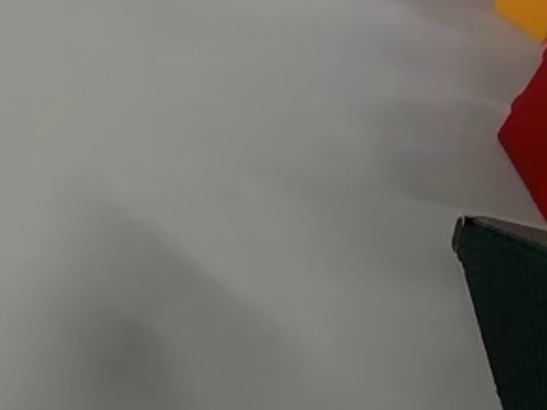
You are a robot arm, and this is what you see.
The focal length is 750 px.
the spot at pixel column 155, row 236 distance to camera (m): 0.139
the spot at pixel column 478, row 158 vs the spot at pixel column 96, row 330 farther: spot at pixel column 478, row 158
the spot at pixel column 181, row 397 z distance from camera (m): 0.119
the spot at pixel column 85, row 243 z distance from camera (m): 0.134
